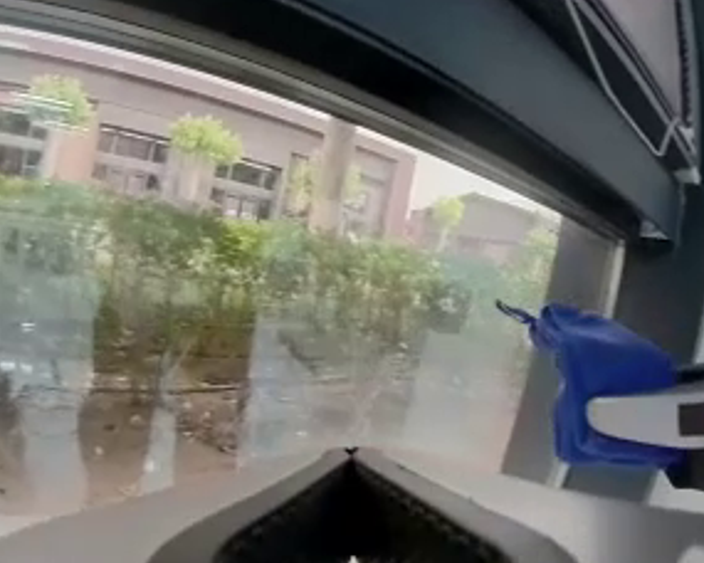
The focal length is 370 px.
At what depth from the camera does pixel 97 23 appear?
0.443 ft

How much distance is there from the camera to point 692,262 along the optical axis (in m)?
0.374

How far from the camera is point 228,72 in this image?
181 millimetres

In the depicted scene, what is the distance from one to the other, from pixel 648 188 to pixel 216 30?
1.259 feet

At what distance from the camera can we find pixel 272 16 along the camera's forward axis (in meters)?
0.132

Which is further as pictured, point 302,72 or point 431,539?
point 302,72

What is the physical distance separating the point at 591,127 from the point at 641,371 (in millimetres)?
172

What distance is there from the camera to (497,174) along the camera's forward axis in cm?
28.9

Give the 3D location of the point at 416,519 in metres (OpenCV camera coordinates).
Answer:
(0.014, 0.054, 0.076)

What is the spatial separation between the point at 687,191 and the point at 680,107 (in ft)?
0.351

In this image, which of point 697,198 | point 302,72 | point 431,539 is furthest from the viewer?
point 697,198

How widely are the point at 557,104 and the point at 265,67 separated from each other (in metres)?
0.173

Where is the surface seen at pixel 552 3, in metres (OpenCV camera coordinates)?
(0.113, -0.157, 0.166)

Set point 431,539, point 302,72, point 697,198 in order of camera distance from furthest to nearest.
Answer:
1. point 697,198
2. point 302,72
3. point 431,539

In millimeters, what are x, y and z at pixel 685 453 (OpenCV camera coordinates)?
(204, 107, 172)

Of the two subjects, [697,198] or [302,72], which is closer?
[302,72]

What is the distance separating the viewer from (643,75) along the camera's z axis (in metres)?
0.237

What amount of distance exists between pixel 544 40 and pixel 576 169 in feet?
0.322

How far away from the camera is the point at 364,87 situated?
186 mm

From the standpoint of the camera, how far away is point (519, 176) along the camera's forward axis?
0.948 ft

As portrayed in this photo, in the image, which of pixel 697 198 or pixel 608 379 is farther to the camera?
pixel 697 198

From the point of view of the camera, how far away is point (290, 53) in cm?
16.1
